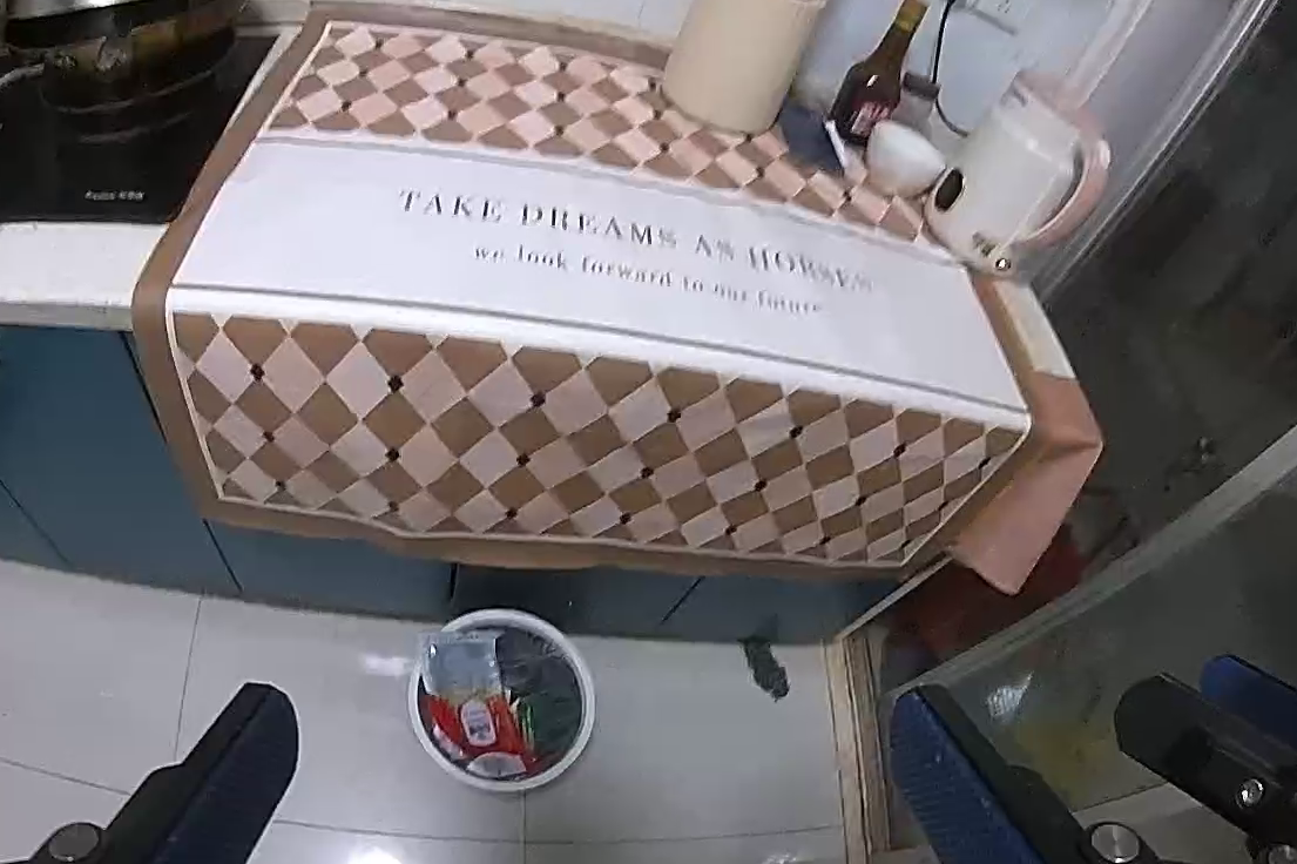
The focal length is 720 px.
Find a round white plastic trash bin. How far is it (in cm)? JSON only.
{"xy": [427, 744], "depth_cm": 85.6}
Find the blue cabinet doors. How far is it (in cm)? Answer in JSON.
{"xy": [32, 445], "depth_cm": 67.3}
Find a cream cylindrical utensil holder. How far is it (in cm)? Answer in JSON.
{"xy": [742, 40], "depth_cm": 70.6}
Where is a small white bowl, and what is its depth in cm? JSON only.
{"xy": [906, 157], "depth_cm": 79.1}
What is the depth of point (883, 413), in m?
0.629
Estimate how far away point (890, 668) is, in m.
1.277
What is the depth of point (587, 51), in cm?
85.0
